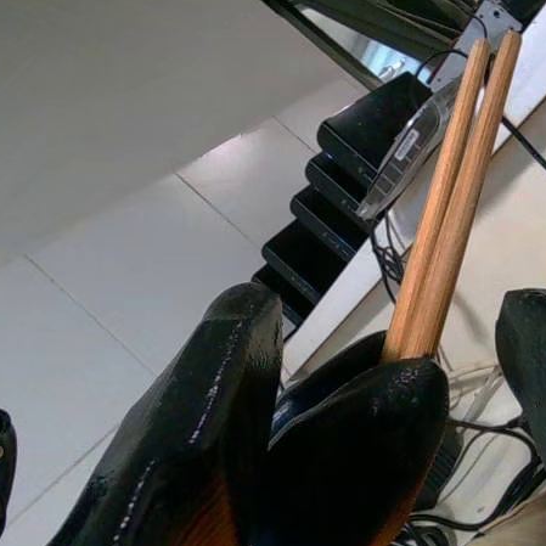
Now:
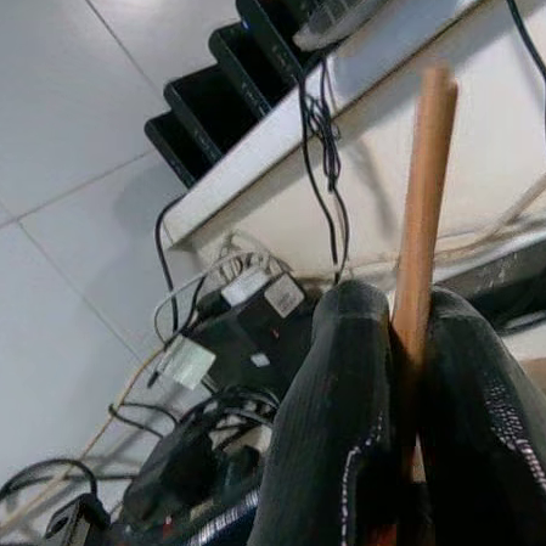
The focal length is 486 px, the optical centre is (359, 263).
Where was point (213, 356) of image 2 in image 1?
hidden
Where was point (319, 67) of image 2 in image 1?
[383, 220]
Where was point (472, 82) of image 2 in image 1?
[517, 203]
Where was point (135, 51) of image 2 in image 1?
[233, 217]
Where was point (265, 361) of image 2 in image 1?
hidden
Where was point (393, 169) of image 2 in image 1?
[469, 284]
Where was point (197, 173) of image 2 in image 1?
[303, 312]
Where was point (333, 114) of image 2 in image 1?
[402, 252]
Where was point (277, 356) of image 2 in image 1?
hidden
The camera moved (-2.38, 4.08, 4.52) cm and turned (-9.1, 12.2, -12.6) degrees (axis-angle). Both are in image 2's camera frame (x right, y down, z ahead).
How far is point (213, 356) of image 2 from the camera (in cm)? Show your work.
In image 1: hidden, so can't triangulate
Depth by eye ≈ 51.8 cm
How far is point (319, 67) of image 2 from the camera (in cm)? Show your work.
In image 1: (383, 220)
Lens distortion: small
Without the rotation = (383, 220) rotated by (9.1, -12.2, 12.6) degrees = (297, 135)
Shift in y = 135 − 67 = 68 px
Pixels from centre = 135 − 263 = -128 px
Depth = (focal length × move down − pixels from centre × move ahead) ÷ shift = (486 × 4.08 − (-128) × 4.52) ÷ 68 = (1982.88 − (-578.56)) ÷ 68 = 2561.44 ÷ 68 = 37.7 cm
